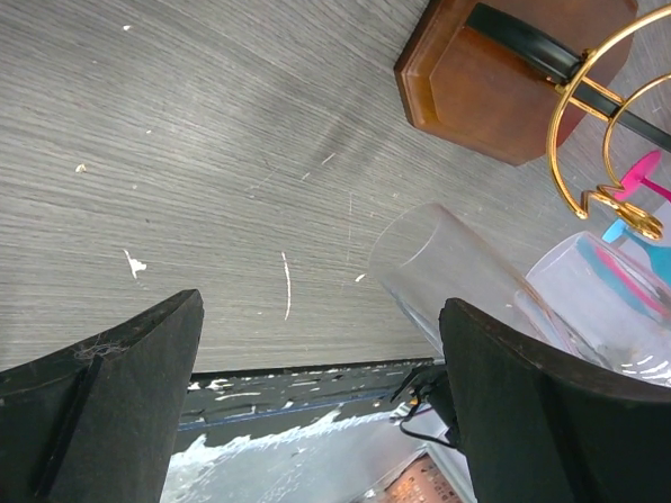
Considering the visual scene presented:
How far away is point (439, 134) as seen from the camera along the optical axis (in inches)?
11.56

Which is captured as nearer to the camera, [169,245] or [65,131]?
[65,131]

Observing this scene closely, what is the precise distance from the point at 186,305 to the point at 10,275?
141mm

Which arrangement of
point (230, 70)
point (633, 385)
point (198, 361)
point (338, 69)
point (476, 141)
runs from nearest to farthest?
point (633, 385) → point (230, 70) → point (338, 69) → point (476, 141) → point (198, 361)

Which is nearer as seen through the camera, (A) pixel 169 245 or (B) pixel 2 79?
(B) pixel 2 79

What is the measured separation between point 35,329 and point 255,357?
0.174m

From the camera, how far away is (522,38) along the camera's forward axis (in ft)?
0.594

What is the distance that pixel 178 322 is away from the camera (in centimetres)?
12.1

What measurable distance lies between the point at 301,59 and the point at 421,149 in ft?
0.406

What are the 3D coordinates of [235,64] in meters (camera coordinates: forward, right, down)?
(0.201, -0.046, -0.086)

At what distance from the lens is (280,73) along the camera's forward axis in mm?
216

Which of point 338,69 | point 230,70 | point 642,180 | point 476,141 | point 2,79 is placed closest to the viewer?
point 2,79

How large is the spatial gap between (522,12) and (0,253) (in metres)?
0.302

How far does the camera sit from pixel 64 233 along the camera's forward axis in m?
0.211

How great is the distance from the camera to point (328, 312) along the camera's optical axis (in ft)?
1.278

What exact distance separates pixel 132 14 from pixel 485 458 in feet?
0.630

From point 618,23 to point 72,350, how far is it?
377 mm

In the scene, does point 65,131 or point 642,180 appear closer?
point 65,131

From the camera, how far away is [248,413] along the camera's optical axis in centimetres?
43.5

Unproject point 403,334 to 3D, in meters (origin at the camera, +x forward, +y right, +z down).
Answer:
(0.511, 0.078, 0.096)

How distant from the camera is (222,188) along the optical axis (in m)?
0.242

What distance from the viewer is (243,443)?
46.8 centimetres

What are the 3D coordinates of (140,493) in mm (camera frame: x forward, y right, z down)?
(98, -44, 55)
